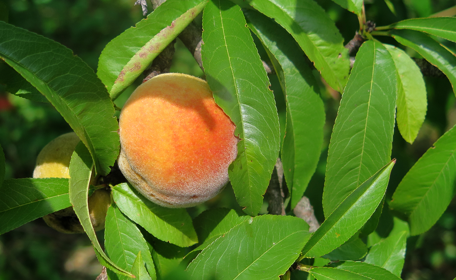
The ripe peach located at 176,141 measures 6.2 centimetres across.
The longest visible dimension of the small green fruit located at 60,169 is 5.3 centimetres.
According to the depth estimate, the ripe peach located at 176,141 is 20.8 centimetres from the camera.
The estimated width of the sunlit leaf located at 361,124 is 2.9 centimetres.
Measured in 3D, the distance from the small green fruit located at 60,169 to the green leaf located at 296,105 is 13.1 centimetres.
